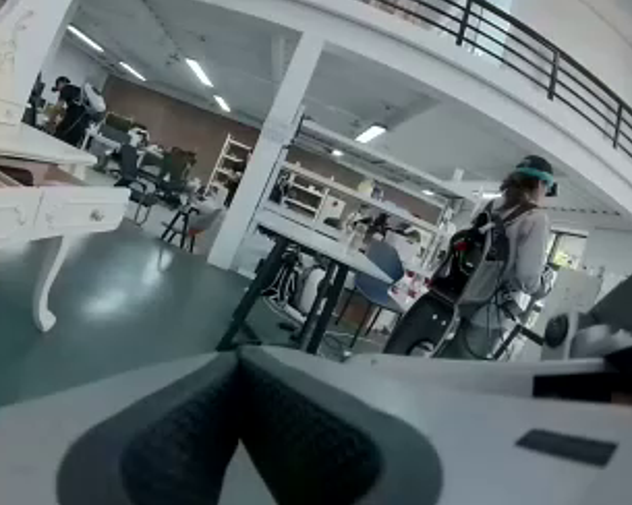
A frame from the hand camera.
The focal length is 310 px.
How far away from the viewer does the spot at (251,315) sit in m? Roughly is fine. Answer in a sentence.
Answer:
In this image, the depth of the spot at (251,315) is roughly 2.2 m.
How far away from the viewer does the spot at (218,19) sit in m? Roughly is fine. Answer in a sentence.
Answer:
In this image, the depth of the spot at (218,19) is roughly 2.8 m.
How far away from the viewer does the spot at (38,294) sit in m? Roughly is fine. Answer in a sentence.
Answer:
In this image, the depth of the spot at (38,294) is roughly 0.9 m.
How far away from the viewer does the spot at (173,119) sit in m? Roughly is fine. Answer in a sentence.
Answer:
In this image, the depth of the spot at (173,119) is roughly 4.7 m.
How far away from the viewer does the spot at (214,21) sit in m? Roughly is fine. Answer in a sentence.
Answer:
In this image, the depth of the spot at (214,21) is roughly 2.9 m.
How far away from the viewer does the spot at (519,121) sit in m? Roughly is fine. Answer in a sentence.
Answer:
In this image, the depth of the spot at (519,121) is roughly 2.8 m.
